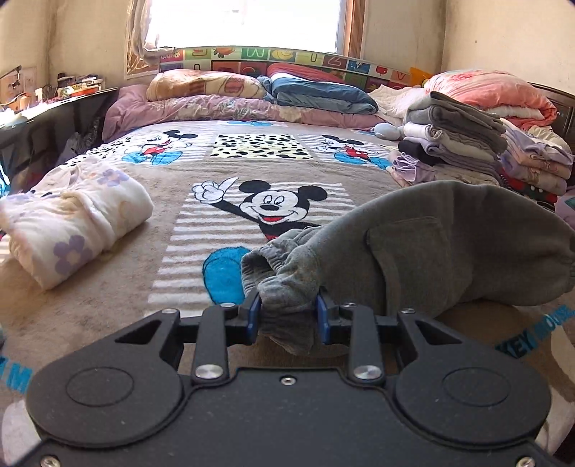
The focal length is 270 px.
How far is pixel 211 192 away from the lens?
0.46m

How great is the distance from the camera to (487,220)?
7.46 inches

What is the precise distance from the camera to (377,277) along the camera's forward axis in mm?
171

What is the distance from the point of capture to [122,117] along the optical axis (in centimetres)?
104.0

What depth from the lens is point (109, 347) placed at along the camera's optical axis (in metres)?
0.06

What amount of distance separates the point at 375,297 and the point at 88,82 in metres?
1.78

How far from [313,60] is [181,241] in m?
1.57

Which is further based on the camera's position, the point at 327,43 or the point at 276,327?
the point at 327,43

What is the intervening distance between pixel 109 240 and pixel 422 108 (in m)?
0.62

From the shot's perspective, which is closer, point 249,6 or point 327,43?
point 249,6

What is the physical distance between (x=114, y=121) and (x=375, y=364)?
1.44m

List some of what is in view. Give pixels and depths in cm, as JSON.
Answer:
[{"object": "Mickey Mouse bedspread", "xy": [252, 172], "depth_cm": 56.0}, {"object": "folded white floral blanket", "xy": [76, 219], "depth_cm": 24.8}]

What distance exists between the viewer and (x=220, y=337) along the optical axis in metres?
0.08

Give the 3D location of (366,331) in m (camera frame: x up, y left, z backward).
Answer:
(-0.033, -0.026, -0.082)

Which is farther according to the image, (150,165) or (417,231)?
(150,165)

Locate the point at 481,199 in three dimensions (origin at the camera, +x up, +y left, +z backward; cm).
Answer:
(2.7, -16.5, -18.5)

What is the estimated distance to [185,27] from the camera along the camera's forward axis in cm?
118.9

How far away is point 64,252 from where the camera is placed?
22.2cm
